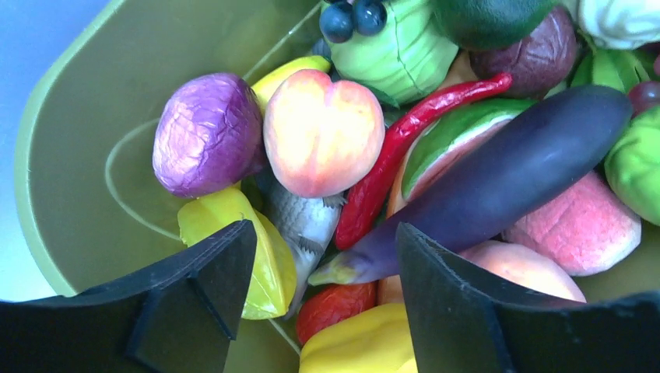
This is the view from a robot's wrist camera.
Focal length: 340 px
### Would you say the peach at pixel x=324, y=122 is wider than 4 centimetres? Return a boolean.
True

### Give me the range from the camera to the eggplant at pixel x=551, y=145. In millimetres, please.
I'd say 160 millimetres.

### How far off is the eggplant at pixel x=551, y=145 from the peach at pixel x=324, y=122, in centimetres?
Somewhere around 11.2 centimetres.

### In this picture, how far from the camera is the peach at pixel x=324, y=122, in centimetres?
That's 17.7 centimetres.

